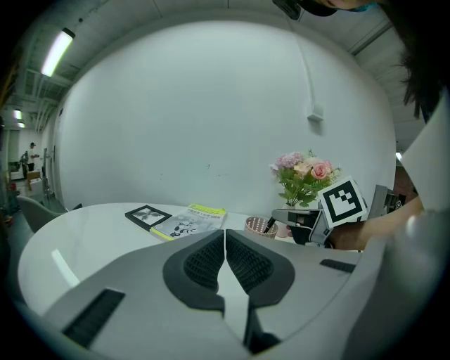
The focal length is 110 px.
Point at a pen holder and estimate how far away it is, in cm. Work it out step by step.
Position in the image: (257, 226)
Edge pixels: (245, 222), (277, 230)
Apparent span = √((277 − 245)² + (230 − 222)²) = 33 px
True span ≈ 9.0 cm
Distance from the camera = focal length × true span ÷ apparent span = 110 × 9.0 ÷ 33 = 30.0 cm
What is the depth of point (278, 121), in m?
0.454
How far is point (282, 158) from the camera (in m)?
0.341
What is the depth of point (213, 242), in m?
0.086
